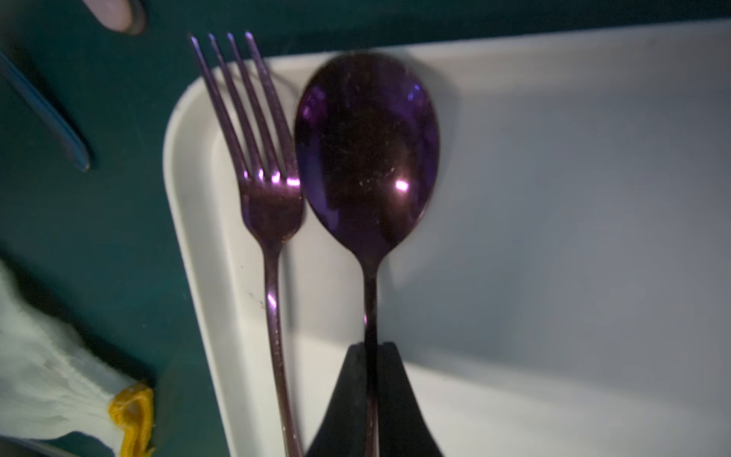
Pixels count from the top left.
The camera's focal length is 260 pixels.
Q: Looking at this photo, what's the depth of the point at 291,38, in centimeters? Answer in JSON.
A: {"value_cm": 8.1}
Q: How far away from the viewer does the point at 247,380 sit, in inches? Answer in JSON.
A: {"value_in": 4.9}
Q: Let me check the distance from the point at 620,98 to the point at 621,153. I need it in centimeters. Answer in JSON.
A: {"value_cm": 1.4}
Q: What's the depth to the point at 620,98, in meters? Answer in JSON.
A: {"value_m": 0.067}
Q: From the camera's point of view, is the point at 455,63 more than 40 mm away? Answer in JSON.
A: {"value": true}
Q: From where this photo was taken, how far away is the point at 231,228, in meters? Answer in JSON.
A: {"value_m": 0.102}
